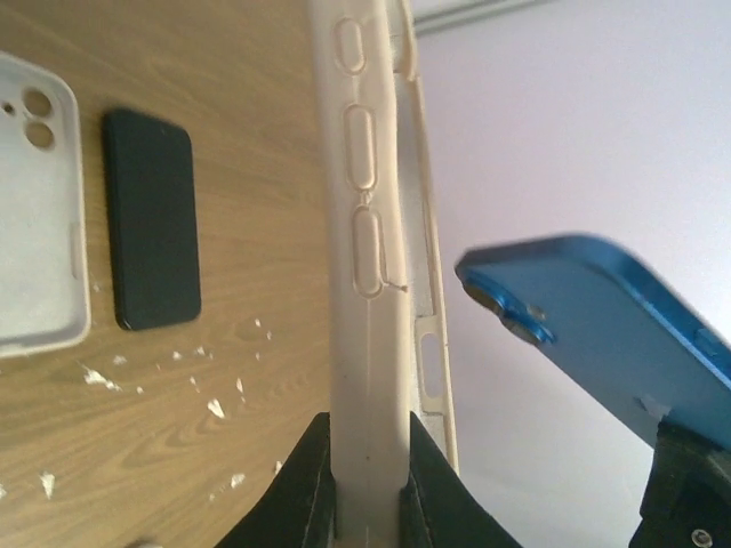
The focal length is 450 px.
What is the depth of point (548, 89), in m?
0.706
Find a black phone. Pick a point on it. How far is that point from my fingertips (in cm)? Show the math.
Where the fingertips would meet: pixel (367, 439), depth ≈ 9.5 cm
Black phone: pixel (149, 151), depth ≈ 30.5 cm
Ahead = object depth - fingertip depth = 30.5 - 9.5 = 21.0 cm
Right of the fingertips ≈ -14.8 cm
Down from the fingertips ≈ -12.2 cm
Straight-line distance = sqrt(ahead^2 + right^2 + down^2) = sqrt(21.0^2 + (-14.8)^2 + (-12.2)^2) = 28.4 cm
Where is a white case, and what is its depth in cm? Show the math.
Pixel: (43, 288)
Edge pixels: (45, 70), (45, 349)
Span in pixels = 349 - 70 = 279 px
Real span ≈ 15.3 cm
Distance from the camera = focal length * real span / span in pixels = 450 * 15.3 / 279 = 24.7 cm
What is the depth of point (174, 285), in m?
0.321
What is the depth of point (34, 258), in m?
0.236
